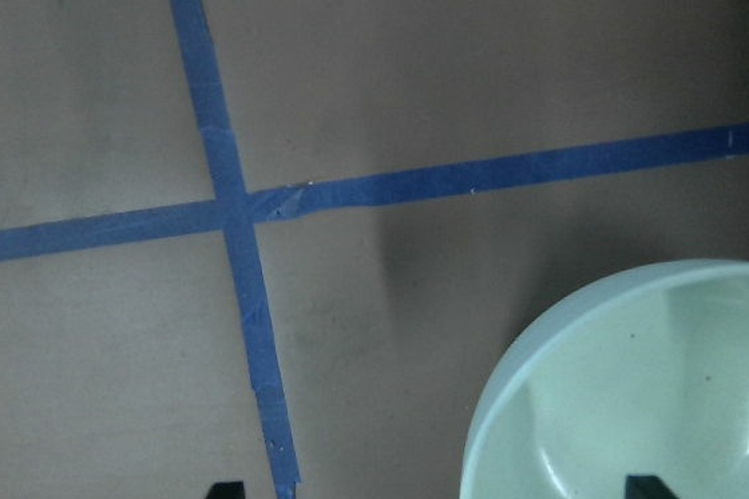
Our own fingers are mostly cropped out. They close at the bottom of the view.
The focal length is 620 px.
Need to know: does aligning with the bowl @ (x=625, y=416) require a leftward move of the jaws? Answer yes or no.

No.

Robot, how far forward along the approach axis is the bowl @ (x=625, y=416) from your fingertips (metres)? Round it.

Approx. 0.06m.

